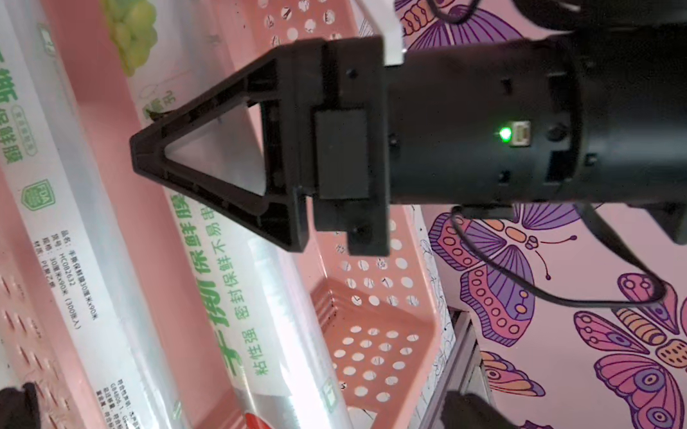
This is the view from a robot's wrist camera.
[request] Checking: how far is the spot at (499, 383) from my camera right now?
A: 0.704 m
B: 0.478 m
[reply] A
[request] How much depth separates the spot at (630, 191) from the spot at (583, 391)?
A: 1.106 m
B: 0.508 m
C: 0.234 m
[reply] B
[request] Looking at this photo, what's the depth of the spot at (447, 137)?
A: 0.067 m
B: 0.147 m
C: 0.321 m
[reply] B
[request] Estimate the distance from the camera to the spot at (425, 31).
A: 0.378 m
B: 0.260 m
C: 0.549 m
D: 0.179 m
[reply] C
